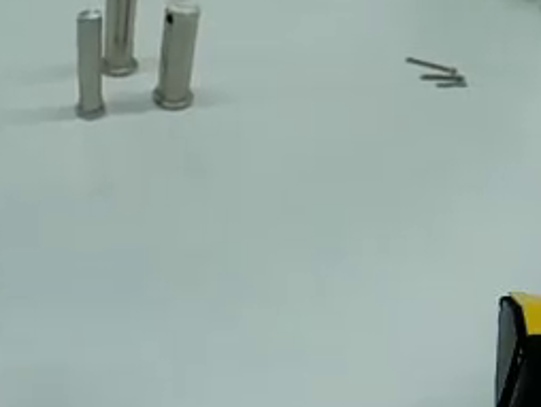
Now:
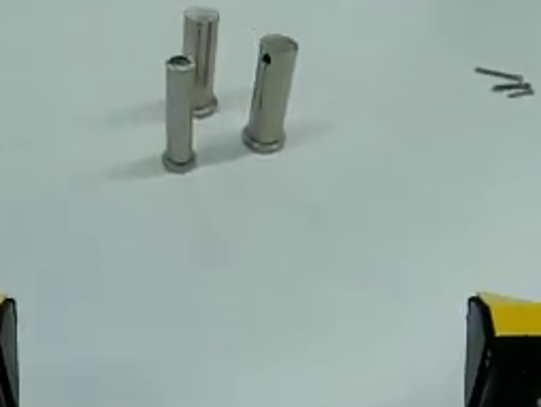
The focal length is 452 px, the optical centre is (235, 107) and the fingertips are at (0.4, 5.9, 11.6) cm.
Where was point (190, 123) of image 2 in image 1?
[100, 76]
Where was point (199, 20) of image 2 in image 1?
out of view
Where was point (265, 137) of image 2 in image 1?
[171, 95]
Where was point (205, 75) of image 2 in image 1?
[124, 38]
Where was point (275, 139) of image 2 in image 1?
[181, 97]
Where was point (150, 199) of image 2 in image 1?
[55, 139]
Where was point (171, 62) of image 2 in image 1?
[80, 17]
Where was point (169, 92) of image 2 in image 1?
[79, 46]
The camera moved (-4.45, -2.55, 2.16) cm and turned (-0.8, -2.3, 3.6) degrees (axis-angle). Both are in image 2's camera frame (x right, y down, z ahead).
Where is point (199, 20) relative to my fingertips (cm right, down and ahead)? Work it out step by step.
In image 1: out of view, so can't triangulate
Depth by eye ≈ 23.9 cm
Right of the camera = (x − centre x) × depth / focal length = (199 − 235) × 23.9 / 452 = -1.9 cm
Down from the camera = (y − centre y) × depth / focal length = (20 − 107) × 23.9 / 452 = -4.6 cm
From the fingertips = (right, down, depth) − fingertips = (-1.9, -4.6, 23.9) − (0.4, 5.9, 11.6) = (-2.3, -10.5, 12.3) cm
Would closing now pinch that exact spot? no
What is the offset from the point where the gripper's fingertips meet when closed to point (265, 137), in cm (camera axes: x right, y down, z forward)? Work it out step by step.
In image 1: (171, 95)
Lens distortion: small
Without the rotation = (171, 95) rotated by (0.8, 2.3, -3.6) degrees = (189, 92)
Parallax in x = 189 − 265 = -76 px
Pixels from centre = 189 − 235 = -46 px
Depth = (focal length × move right − pixels from centre × move ahead) / parallax = (452 × (-4.45) − (-46) × 2.16) / (-76) = (-2011.4 − (-99.36)) / (-76) = -1912.04 / (-76) = 25.2 cm
Right of the camera = (x − centre x) × depth / focal length = (265 − 235) × 25.2 / 452 = 1.7 cm
Down from the camera = (y − centre y) × depth / focal length = (137 − 107) × 25.2 / 452 = 1.7 cm
From the fingertips = (right, down, depth) − fingertips = (1.7, 1.7, 25.2) − (0.4, 5.9, 11.6) = (1.3, -4.2, 13.6) cm
Would closing now pinch that exact spot? no
